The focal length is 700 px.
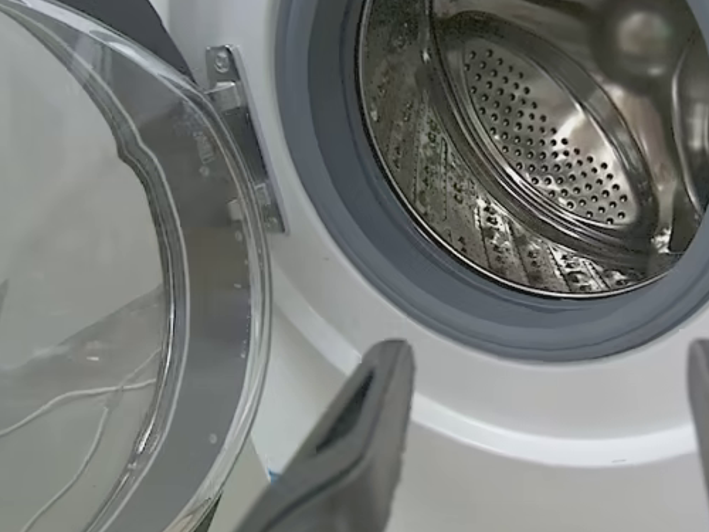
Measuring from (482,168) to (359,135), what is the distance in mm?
318

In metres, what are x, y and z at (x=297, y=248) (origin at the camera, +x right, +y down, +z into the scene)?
(-0.044, -0.013, 0.596)

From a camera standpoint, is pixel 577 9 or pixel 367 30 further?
pixel 577 9

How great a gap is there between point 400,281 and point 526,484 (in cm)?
19.0

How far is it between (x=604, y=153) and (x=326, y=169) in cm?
39.6

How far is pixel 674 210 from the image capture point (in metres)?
0.765

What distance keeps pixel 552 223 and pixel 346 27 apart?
40.0cm

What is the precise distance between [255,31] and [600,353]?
0.326m

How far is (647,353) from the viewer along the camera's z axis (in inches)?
17.61

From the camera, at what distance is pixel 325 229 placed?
1.877 feet

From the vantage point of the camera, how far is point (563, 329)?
1.581 ft

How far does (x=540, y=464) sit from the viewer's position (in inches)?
20.52

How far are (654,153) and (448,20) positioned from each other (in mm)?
286

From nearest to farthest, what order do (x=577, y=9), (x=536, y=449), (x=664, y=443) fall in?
(x=664, y=443)
(x=536, y=449)
(x=577, y=9)

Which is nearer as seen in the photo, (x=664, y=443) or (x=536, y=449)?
(x=664, y=443)

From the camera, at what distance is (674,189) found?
763mm

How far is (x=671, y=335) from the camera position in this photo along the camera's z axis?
16.98 inches

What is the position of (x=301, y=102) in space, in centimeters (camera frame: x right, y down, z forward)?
(-3.5, -11.5, 53.3)

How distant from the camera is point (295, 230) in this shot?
0.588 m

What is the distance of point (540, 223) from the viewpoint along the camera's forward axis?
83.2cm

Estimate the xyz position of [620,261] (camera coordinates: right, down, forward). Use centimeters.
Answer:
(30.8, -0.8, 79.1)

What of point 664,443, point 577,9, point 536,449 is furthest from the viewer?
point 577,9

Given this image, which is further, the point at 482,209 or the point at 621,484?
the point at 482,209
